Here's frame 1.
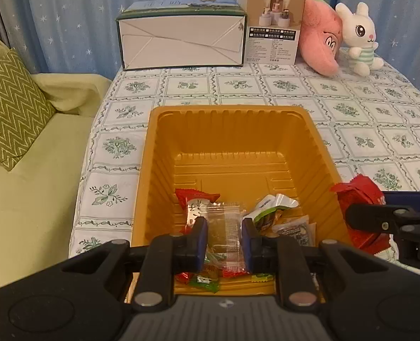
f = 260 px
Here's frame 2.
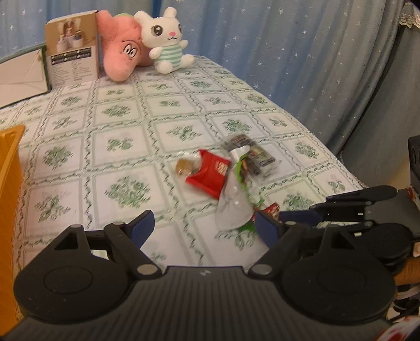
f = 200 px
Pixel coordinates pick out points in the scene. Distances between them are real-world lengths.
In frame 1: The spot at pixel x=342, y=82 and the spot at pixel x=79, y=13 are 1000 mm apart.
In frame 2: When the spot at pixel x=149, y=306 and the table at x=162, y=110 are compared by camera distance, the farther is the table at x=162, y=110.
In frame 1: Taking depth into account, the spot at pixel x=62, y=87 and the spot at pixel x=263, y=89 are 864 mm apart.
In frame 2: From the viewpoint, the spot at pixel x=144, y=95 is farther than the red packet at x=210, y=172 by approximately 134 mm.
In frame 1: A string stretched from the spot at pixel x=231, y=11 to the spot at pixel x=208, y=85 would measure 173 mm.
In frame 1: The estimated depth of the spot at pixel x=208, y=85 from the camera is 504 mm.
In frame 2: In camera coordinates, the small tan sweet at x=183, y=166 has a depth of 243 mm.
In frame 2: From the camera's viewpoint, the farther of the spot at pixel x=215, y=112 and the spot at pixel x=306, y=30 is the spot at pixel x=306, y=30.
